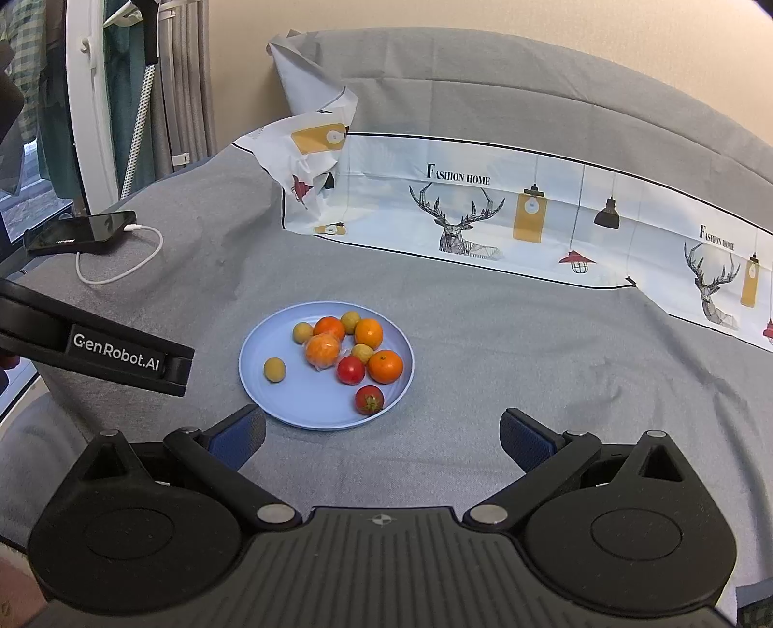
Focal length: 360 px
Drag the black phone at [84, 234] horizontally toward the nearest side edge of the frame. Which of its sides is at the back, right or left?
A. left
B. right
B
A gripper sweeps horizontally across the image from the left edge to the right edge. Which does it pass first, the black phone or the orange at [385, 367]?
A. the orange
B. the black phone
B
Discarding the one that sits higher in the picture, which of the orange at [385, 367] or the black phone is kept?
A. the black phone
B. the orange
B
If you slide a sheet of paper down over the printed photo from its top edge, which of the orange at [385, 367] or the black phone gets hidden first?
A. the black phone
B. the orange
A
